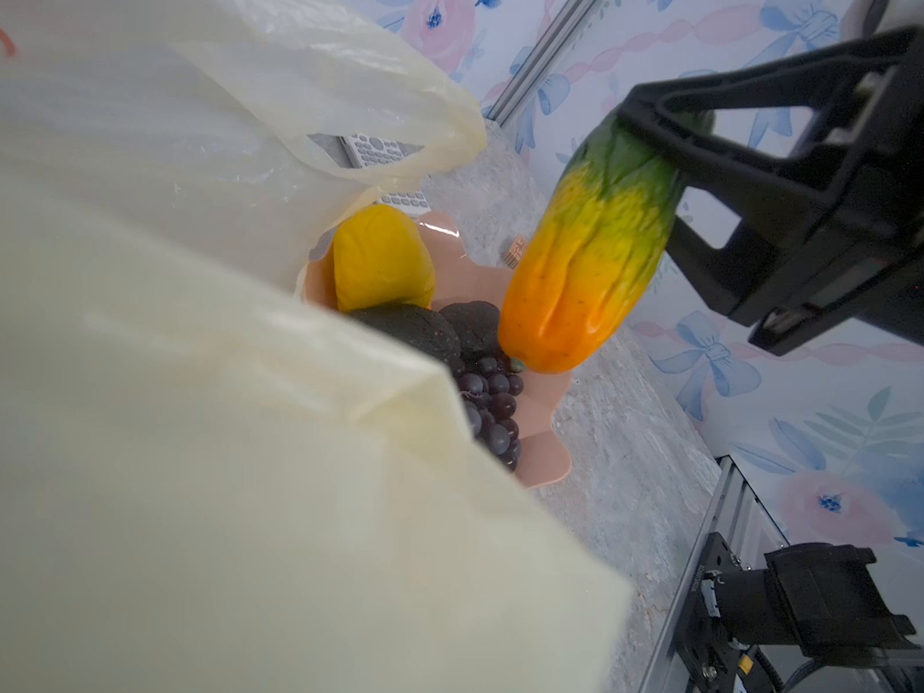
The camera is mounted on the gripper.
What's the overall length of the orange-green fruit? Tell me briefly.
0.090 m or so.
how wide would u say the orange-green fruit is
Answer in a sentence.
It's about 0.044 m across.
